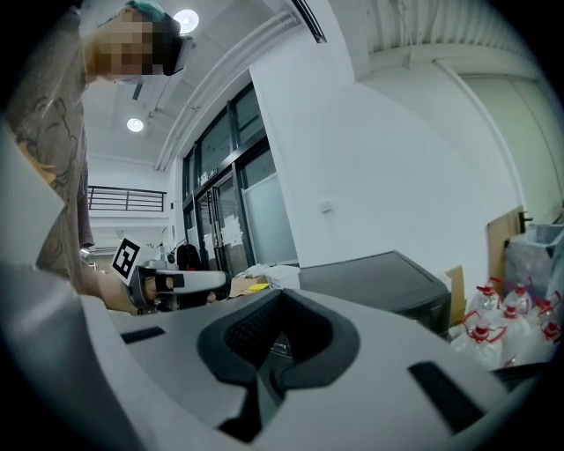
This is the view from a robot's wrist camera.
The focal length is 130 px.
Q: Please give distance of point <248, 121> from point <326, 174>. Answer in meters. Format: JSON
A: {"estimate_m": 2.126}
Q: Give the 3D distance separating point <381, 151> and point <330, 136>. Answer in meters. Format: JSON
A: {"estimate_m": 0.455}
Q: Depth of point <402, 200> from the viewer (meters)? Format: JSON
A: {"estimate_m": 0.754}
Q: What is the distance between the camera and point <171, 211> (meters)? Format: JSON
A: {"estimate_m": 3.372}
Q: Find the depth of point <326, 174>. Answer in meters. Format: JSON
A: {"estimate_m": 1.052}
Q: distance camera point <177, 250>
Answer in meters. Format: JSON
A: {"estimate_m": 2.413}
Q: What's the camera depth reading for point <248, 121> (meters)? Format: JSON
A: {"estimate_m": 2.095}
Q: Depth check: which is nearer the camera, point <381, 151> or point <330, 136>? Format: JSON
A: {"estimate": "point <381, 151>"}
